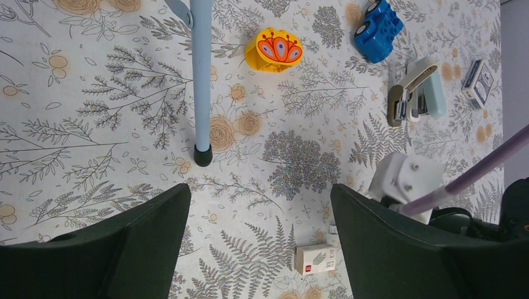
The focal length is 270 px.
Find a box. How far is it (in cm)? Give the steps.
Pixel: (476, 88)
Edge pixels: (470, 104), (485, 64)
Size in the image = sqrt((485 - 470)^2 + (104 - 64)^2) = 43 px
Actual size ≈ 9.2 cm
Depth = focal length * actual size / size in the image = 270 * 9.2 / 43 = 57.8 cm
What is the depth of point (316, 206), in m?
0.369
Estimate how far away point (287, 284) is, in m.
0.345
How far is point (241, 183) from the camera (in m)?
0.315
